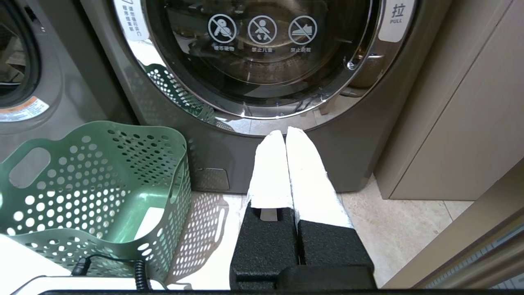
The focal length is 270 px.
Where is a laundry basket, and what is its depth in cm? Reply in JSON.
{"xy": [113, 176], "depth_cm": 78.8}
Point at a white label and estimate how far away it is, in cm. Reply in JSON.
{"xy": [394, 30], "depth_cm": 47.2}
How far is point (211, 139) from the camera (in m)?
0.697
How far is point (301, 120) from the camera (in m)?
0.611
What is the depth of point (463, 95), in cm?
56.3
